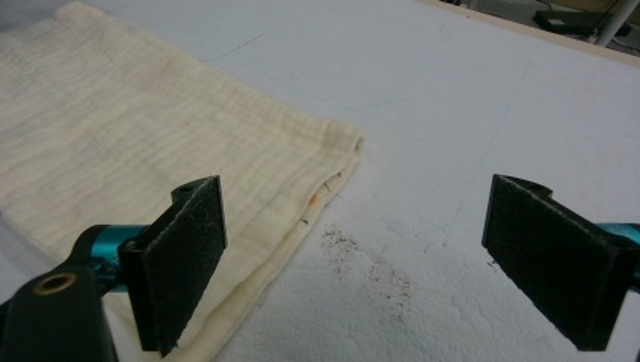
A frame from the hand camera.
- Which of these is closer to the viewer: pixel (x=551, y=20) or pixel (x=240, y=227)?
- Pixel (x=240, y=227)
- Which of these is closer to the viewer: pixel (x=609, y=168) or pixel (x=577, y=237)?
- Pixel (x=577, y=237)
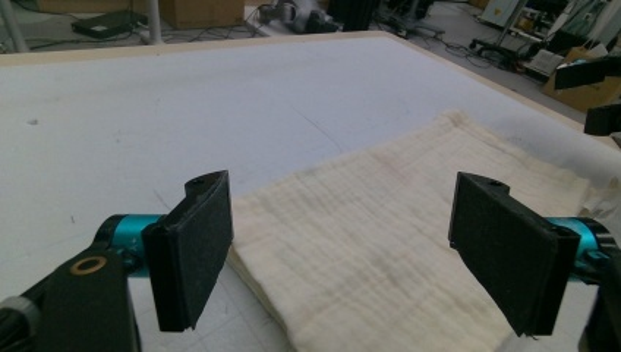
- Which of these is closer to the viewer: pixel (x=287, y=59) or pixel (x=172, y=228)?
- Pixel (x=172, y=228)
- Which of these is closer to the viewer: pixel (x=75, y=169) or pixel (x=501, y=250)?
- Pixel (x=501, y=250)
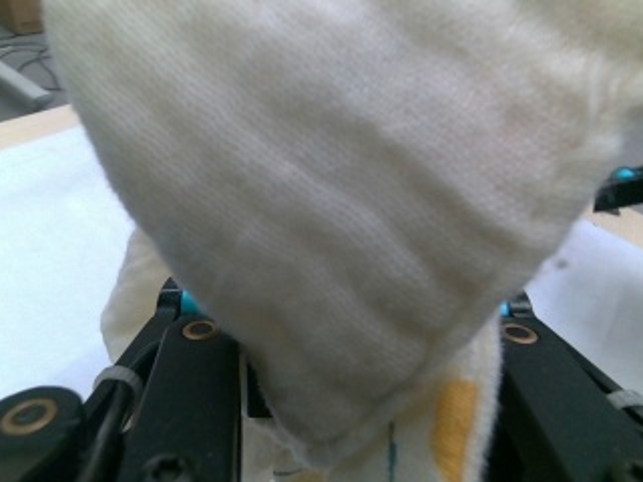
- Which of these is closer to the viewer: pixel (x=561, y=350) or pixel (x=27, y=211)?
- Pixel (x=561, y=350)
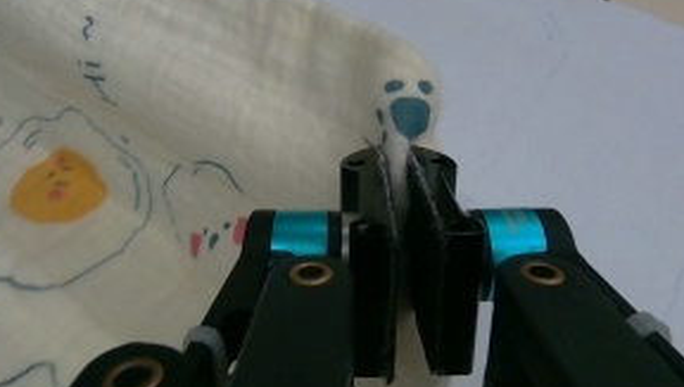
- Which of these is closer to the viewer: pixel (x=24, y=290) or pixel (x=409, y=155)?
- Pixel (x=409, y=155)
